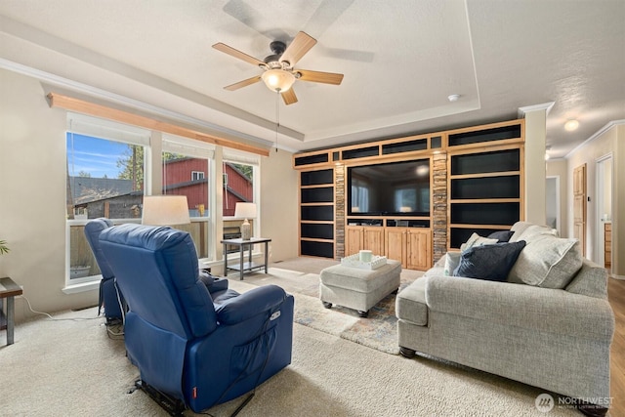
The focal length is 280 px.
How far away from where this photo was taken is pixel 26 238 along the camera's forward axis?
2.71 metres

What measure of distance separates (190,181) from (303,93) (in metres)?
2.17

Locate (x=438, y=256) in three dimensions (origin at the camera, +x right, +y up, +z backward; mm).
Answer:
(2061, -780, -4547)

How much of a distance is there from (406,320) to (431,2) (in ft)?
7.46

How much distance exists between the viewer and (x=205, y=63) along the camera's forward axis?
2.83m

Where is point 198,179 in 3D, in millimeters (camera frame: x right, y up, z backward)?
(-1804, 465, -4426)

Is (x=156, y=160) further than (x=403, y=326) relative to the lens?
Yes

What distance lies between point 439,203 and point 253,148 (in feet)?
11.0

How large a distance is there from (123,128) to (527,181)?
5.26 m

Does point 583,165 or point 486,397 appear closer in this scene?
point 486,397

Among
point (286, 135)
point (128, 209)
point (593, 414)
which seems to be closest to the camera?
point (593, 414)

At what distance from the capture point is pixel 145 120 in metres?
3.56

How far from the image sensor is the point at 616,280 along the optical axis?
4.15 m

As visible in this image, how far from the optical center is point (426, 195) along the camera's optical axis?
4820mm

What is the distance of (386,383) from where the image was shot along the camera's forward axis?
174 cm

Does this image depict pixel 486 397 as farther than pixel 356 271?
No

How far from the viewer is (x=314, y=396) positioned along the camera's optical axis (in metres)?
1.62

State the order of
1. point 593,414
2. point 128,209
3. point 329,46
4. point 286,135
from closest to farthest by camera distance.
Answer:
point 593,414 < point 329,46 < point 128,209 < point 286,135

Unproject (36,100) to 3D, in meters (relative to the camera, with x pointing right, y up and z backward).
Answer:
(-2.76, 1.08, -2.79)

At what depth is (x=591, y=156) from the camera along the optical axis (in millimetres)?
5262

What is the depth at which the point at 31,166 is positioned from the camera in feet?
9.00

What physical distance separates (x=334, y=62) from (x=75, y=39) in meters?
2.30

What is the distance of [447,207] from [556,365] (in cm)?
322
